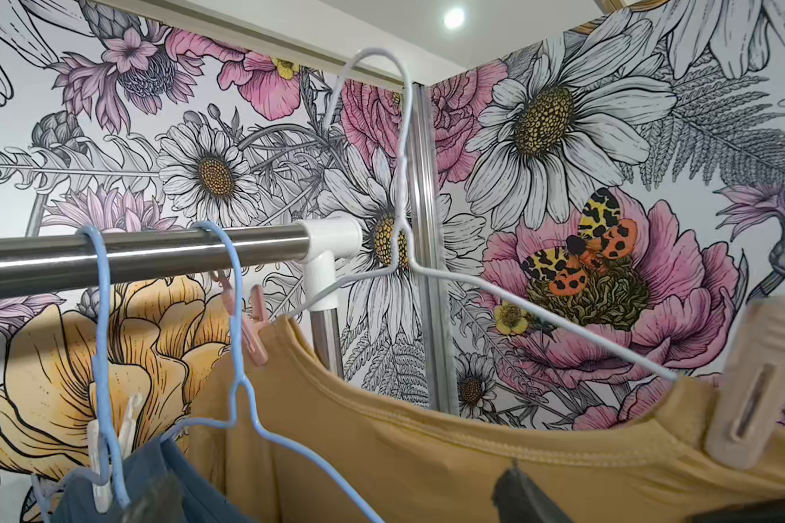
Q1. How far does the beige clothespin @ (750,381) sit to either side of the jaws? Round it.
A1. Right by 14 centimeters

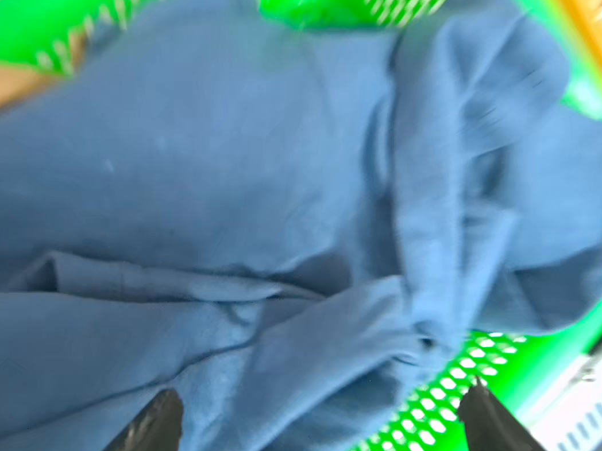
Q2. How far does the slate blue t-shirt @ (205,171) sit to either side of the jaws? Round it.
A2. Left by 4 centimeters

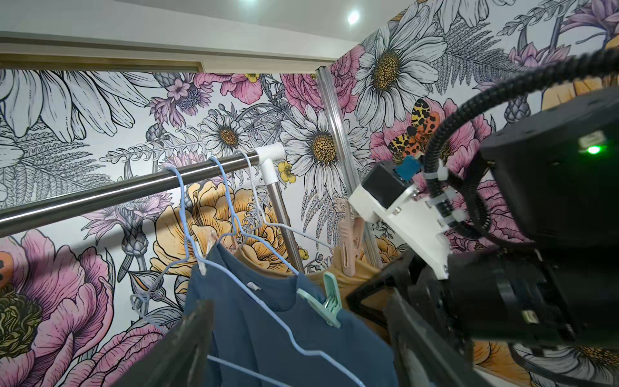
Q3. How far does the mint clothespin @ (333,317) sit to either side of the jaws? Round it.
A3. Right by 3 centimeters

